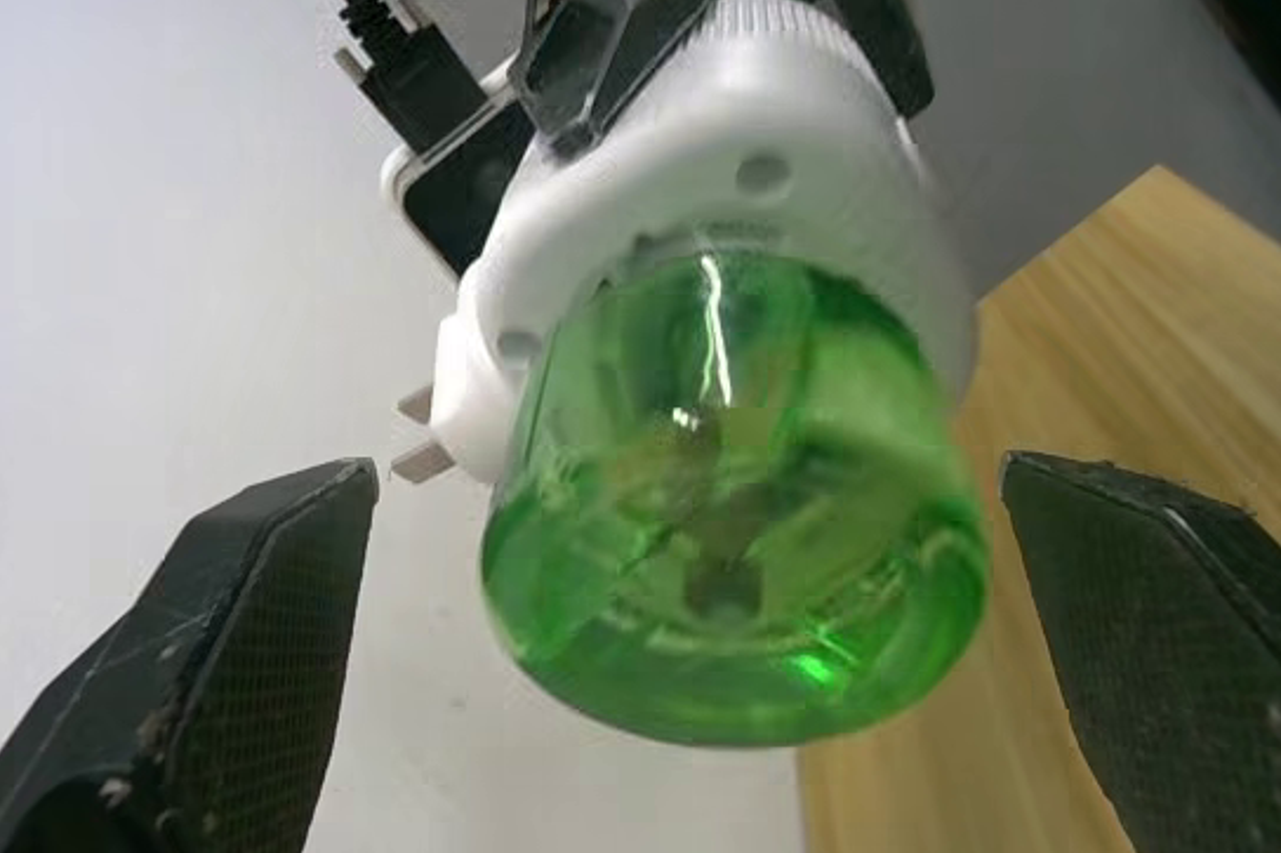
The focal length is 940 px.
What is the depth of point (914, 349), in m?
0.099
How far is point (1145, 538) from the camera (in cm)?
7.7
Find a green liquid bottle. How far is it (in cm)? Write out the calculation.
Pixel: (735, 543)
Endpoints: (685, 744), (817, 272)
Apparent size = √((817 − 685)² + (744 − 272)²) = 490 px
True size ≈ 5.0 cm
Depth = focal length × true size ÷ apparent size = 940 × 5.0 ÷ 490 = 9.6 cm
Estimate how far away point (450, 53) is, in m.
0.185
